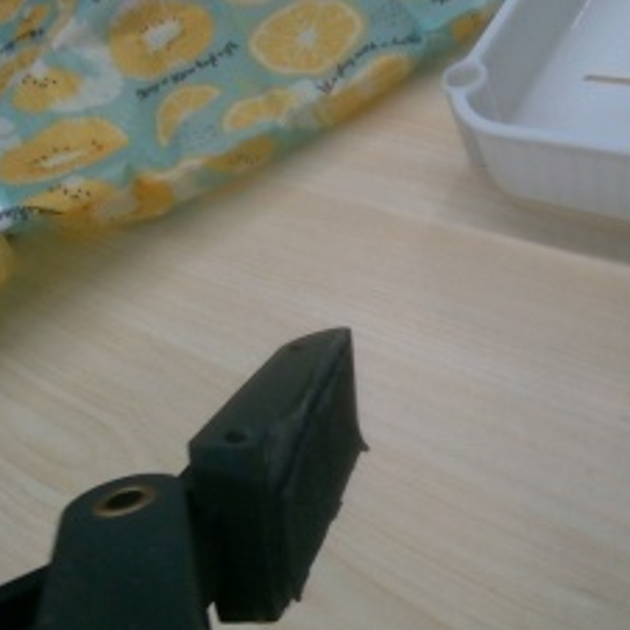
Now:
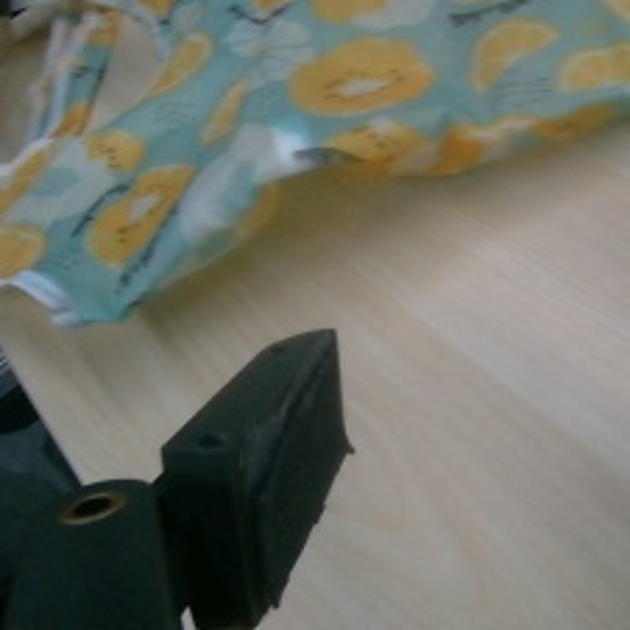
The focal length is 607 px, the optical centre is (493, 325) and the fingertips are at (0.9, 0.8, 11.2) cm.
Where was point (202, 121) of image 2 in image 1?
out of view
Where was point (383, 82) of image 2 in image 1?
[83, 152]
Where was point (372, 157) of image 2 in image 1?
[68, 208]
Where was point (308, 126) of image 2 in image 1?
[6, 193]
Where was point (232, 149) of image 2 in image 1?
out of view
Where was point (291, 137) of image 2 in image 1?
out of view
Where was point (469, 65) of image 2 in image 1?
[154, 127]
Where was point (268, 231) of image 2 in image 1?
[6, 291]
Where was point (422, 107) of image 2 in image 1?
[111, 163]
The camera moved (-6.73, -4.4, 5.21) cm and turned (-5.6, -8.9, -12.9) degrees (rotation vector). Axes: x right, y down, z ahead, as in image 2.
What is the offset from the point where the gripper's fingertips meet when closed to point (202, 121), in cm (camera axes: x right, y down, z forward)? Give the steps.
Match in image 1: out of view, so can't triangulate
Depth ≈ 22.3 cm
Right of the camera ≈ -10.8 cm
Down from the camera ≈ -7.6 cm
From the fingertips = (right, down, depth) − fingertips = (-10.8, -7.6, 22.3) − (0.9, 0.8, 11.2) = (-11.7, -8.4, 11.1) cm
Is that point where the fingertips would close? no
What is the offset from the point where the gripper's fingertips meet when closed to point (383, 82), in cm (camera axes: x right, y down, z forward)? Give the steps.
Match in image 1: (83, 152)
Lens distortion: small
Corrected for the turn = (83, 152) rotated by (5.6, 8.9, 12.9) degrees = (247, 29)
Shift in x = 247 − 383 = -136 px
Pixels from centre = 247 − 493 = -246 px
Depth = (focal length × move right − pixels from centre × move ahead) / shift = (607 × (-6.73) − (-246) × 5.21) / (-136) = (-4085.11 − (-1281.66)) / (-136) = -2803.45 / (-136) = 20.6 cm
Right of the camera = (x − centre x) × depth / focal length = (383 − 493) × 20.6 / 607 = -3.7 cm
Down from the camera = (y − centre y) × depth / focal length = (82 − 325) × 20.6 / 607 = -8.2 cm
From the fingertips = (right, down, depth) − fingertips = (-3.7, -8.2, 20.6) − (0.9, 0.8, 11.2) = (-4.6, -9.0, 9.4) cm
Is that point where the fingertips would close? no
